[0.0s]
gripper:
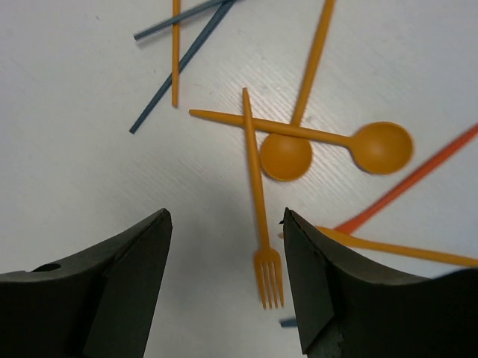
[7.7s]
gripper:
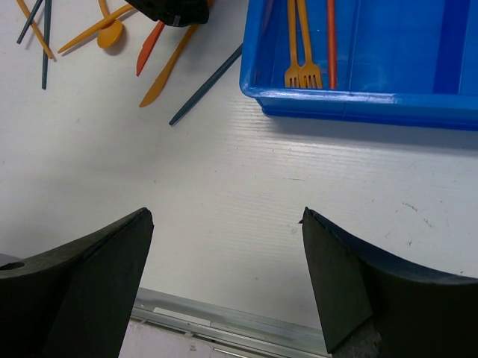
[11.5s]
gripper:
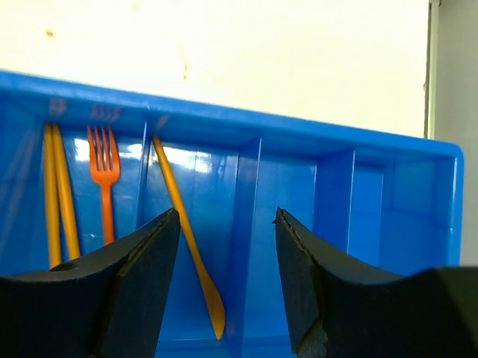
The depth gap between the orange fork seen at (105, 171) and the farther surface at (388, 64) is 8.9 cm.
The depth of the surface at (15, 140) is 18.8 cm.
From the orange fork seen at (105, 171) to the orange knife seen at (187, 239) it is 8.8 cm.
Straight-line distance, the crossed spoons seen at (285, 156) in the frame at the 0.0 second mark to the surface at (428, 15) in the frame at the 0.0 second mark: 16.1 cm.
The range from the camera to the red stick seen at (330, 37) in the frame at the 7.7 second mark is 30.1 cm.
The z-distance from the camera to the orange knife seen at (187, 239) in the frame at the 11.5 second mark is 25.6 cm.
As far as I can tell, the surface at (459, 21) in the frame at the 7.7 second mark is 24.6 cm from the camera.
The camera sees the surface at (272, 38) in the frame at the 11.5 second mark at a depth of 29.0 cm.
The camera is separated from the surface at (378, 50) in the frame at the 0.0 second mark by 23.3 cm.
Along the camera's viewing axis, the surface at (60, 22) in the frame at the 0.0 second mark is 23.9 cm out.
